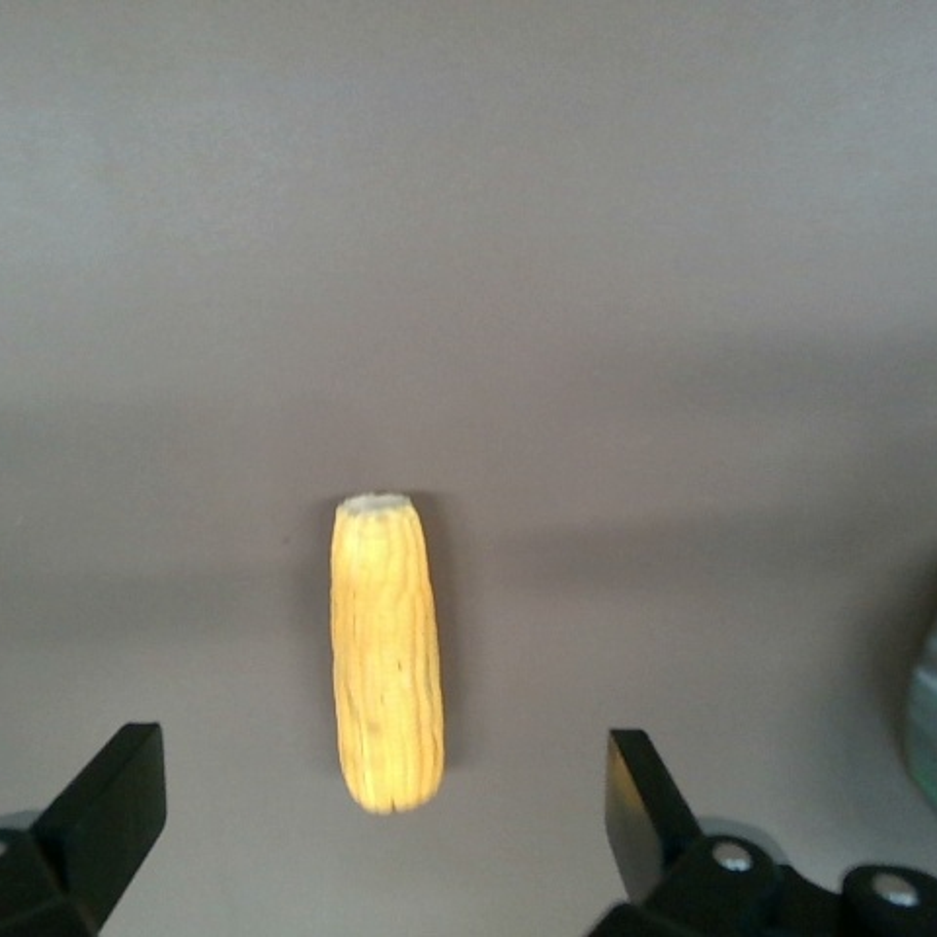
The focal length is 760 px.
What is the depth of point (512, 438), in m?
0.351
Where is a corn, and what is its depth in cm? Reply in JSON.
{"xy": [387, 682], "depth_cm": 34.2}
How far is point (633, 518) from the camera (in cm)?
36.1
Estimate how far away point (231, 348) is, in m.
0.341
